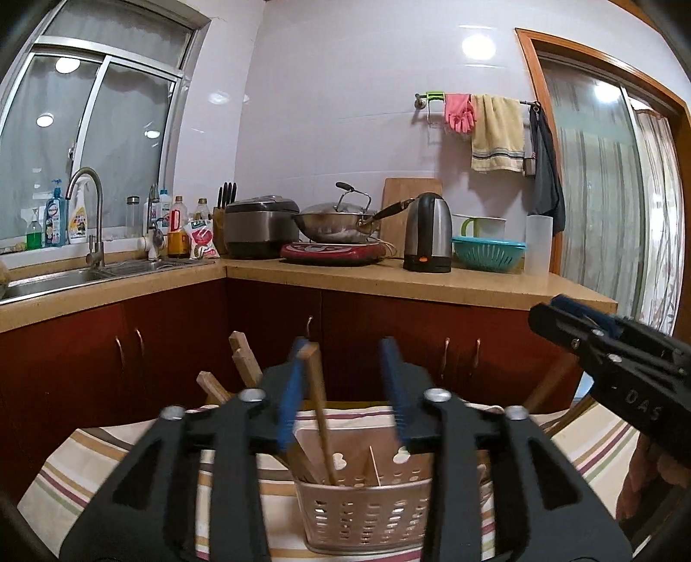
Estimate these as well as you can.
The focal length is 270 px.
| far object pixel (381, 122) vs pixel (269, 84) | Pixel (269, 84) |
| pixel (261, 429) or pixel (283, 322) in front | Pixel (261, 429) |
| foreground pick, pixel (384, 85) vs pixel (354, 363) | Pixel (354, 363) |
| pixel (509, 391) z-depth | 533 millimeters |
